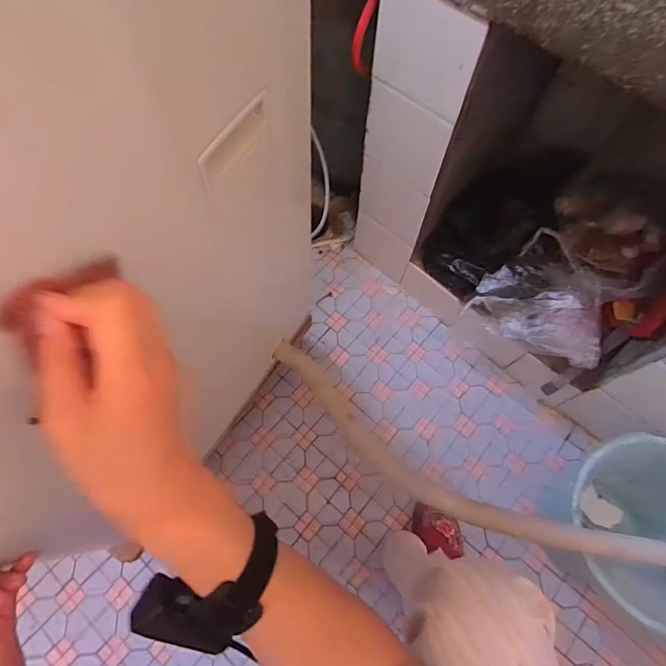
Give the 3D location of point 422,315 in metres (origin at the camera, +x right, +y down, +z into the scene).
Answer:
(0.205, -0.039, 0.971)

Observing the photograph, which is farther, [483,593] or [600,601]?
[600,601]

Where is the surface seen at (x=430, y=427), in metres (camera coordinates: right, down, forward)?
(0.203, 0.198, 0.880)

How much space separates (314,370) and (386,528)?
0.368 m

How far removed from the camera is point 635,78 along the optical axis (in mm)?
408

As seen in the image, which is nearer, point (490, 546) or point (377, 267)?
point (490, 546)

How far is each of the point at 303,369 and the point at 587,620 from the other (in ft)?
2.193

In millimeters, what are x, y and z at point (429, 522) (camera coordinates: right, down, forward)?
(178, 349, 777)

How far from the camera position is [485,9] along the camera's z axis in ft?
1.490

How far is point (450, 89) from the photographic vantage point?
0.554m

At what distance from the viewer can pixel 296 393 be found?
35.49 inches

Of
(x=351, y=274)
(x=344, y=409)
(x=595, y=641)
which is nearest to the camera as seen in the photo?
(x=344, y=409)

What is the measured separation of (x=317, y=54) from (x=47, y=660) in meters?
1.138

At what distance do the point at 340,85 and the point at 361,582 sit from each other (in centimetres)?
91.4

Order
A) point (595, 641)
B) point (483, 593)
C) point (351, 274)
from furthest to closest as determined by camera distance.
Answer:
point (351, 274) > point (595, 641) > point (483, 593)

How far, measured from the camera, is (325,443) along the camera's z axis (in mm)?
865

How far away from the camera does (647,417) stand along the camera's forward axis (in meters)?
0.705

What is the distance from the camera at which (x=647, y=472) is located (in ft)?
2.185

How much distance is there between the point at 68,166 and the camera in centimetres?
47.7

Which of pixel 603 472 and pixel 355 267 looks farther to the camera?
pixel 355 267

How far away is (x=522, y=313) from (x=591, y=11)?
0.501 m

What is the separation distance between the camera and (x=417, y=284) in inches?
39.09

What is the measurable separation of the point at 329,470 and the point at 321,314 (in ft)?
1.135
